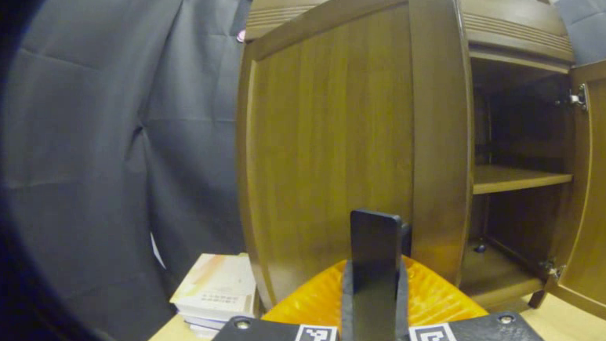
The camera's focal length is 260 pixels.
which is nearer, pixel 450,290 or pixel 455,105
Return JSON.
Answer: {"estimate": "pixel 450,290"}
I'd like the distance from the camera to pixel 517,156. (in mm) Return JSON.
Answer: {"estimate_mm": 454}
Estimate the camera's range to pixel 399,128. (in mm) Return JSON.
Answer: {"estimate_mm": 155}
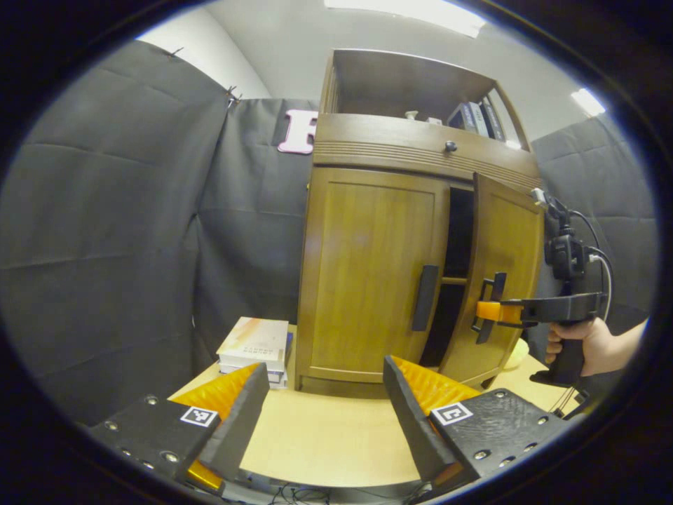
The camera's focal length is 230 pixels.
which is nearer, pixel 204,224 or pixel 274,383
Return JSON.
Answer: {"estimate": "pixel 274,383"}
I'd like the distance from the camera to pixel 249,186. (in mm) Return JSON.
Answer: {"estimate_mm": 954}
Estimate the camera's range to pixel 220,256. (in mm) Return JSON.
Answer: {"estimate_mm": 922}
